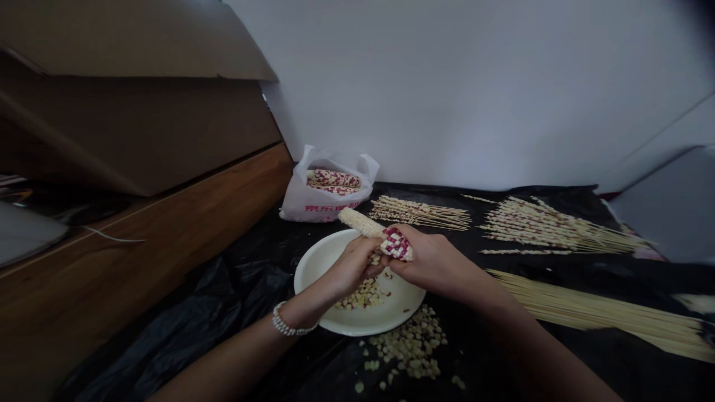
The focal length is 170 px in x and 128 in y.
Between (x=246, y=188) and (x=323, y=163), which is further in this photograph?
(x=323, y=163)

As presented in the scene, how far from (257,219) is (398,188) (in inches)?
17.69

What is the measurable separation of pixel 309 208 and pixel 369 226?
193 millimetres

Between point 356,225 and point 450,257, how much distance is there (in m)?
0.13

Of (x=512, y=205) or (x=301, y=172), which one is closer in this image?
(x=301, y=172)

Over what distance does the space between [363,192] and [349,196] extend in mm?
37

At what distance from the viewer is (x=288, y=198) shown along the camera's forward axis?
40.3 centimetres

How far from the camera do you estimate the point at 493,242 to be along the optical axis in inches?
15.54

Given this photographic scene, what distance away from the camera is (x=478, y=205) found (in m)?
0.51

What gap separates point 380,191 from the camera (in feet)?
1.90

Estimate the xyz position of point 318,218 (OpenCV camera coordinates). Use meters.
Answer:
(-0.116, 0.049, 0.443)

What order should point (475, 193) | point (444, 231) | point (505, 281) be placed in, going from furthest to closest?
point (475, 193) → point (444, 231) → point (505, 281)

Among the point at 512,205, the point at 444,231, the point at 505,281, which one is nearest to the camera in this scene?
the point at 505,281

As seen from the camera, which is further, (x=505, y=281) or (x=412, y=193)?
(x=412, y=193)

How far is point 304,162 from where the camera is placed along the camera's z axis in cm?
33.8

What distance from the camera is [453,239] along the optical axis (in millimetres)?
411

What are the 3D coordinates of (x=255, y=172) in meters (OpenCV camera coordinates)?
(-0.285, -0.109, 0.457)

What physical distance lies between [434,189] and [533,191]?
0.27 meters

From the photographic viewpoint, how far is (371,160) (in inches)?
16.90

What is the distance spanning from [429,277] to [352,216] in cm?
14.4

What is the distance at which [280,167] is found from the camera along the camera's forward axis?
543 mm

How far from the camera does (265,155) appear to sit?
0.48 metres

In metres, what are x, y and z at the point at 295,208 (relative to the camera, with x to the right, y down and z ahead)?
(-0.157, 0.014, 0.400)
